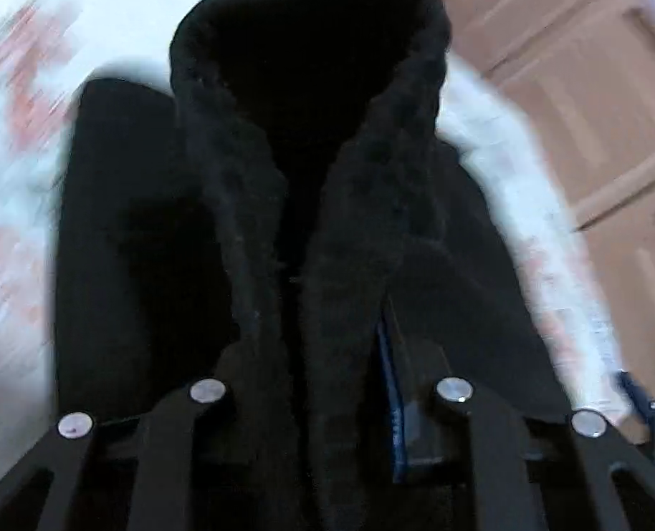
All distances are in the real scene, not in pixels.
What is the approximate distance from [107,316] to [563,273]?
1.897ft

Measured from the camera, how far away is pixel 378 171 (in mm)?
107

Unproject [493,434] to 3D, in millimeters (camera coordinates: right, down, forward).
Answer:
(28, 30, 69)

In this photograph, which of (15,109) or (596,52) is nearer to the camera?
(15,109)

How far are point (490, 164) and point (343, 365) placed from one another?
19.11 inches

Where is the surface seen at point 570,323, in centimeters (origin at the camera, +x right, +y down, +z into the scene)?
(30.2, 8.3, 49.4)

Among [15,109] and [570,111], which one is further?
[570,111]

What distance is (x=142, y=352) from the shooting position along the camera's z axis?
0.135m

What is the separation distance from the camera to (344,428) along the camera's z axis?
0.088m

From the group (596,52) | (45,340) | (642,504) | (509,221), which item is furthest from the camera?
(596,52)

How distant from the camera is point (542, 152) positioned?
0.744 metres

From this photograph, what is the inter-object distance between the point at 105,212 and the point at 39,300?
4.2 centimetres

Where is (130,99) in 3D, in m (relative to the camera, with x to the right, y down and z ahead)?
(-0.089, -0.071, 0.173)

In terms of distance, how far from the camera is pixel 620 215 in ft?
2.055

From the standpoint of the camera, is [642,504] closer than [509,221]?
Yes

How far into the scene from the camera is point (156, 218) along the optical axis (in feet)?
0.528

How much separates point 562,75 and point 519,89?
9.9 cm

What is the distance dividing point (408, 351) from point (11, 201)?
15.0 cm

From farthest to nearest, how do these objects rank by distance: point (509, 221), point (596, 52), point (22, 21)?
point (596, 52) > point (509, 221) > point (22, 21)

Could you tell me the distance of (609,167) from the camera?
2.115 feet

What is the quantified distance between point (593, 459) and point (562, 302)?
50.9cm

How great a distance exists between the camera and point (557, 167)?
71.9 centimetres

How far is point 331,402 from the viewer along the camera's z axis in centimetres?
8.9
